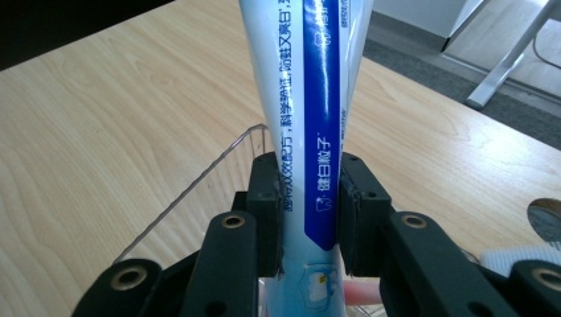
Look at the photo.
Prompt: Estimate the true distance between the tube near 311,99 and the spot at pixel 408,122. Spell it out.
Response: Two hundred fifty millimetres.

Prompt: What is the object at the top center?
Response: It is a blue and white tube with Chinese writing on it, which looks like toothpaste.

Prompt: Which is at less depth: the spot at pixel 458,211 or the tube near 311,99?
Response: The tube near 311,99.

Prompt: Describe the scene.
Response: A black gripper is in front of a light wood-grain desk, with a blue and white tube between its fingers. A clear plastic container sits on the desk behind it. Grey flooring and a metal leg are visible in the upper right.

Prompt: What depth does the camera see the spot at pixel 298,119 at? Spell it out.
Response: Eighty millimetres.

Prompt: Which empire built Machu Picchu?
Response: The Inca Empire built Machu Picchu.

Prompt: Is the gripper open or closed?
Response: The gripper is closed around the object it is holding.

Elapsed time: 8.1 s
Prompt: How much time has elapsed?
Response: 8.1 seconds have elapsed.

